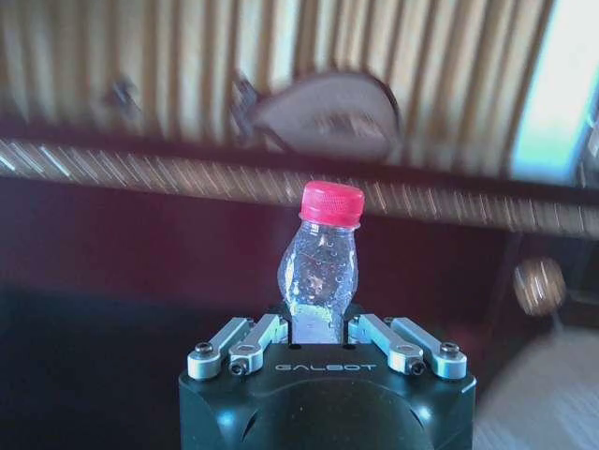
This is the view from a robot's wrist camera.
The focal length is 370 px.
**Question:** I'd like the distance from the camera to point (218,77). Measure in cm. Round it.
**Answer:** I'd estimate 184 cm.

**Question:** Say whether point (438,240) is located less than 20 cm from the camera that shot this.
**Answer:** no

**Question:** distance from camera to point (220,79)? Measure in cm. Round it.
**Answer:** It's roughly 184 cm from the lens.

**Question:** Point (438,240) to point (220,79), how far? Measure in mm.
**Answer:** It comes to 1678 mm.

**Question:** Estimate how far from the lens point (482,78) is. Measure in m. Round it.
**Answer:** It's roughly 1.80 m from the lens.

